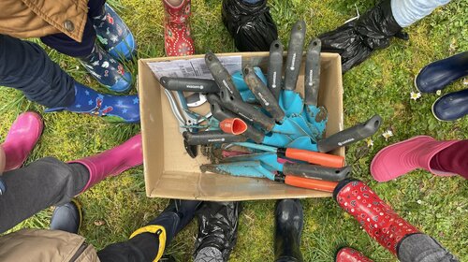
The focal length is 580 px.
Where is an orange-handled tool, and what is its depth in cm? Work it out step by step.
Position in the image: (300, 154)
Endpoints: (232, 143), (343, 163)
Size in the image = √((343 − 232)² + (163 − 143)²) = 113 px
Real size ≈ 21.1 cm
Distance from the camera = focal length × real size ÷ size in the image = 580 × 21.1 ÷ 113 = 108.3 cm
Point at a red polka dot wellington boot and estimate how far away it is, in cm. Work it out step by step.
Position in the image: (372, 213)
Endpoints: (339, 183), (402, 239)
Size in the image = √((402 − 339)² + (239 − 183)²) = 84 px
Real size ≈ 16.2 cm
Distance from the camera = focal length × real size ÷ size in the image = 580 × 16.2 ÷ 84 = 111.9 cm
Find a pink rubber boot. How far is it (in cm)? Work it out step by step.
Position in the image: (407, 157)
Endpoints: (371, 168), (458, 140)
Size in the image = √((458 − 371)² + (168 − 140)²) = 91 px
Real size ≈ 19.6 cm
Distance from the camera = focal length × real size ÷ size in the image = 580 × 19.6 ÷ 91 = 124.9 cm
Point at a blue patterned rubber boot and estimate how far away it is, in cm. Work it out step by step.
Position in the image: (103, 105)
Endpoints: (46, 109), (138, 110)
Size in the image = √((138 − 46)² + (110 − 109)²) = 92 px
Real size ≈ 19.8 cm
Distance from the camera = focal length × real size ÷ size in the image = 580 × 19.8 ÷ 92 = 124.8 cm
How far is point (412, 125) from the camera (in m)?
1.301
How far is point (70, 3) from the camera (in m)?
0.961
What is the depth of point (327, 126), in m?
1.178
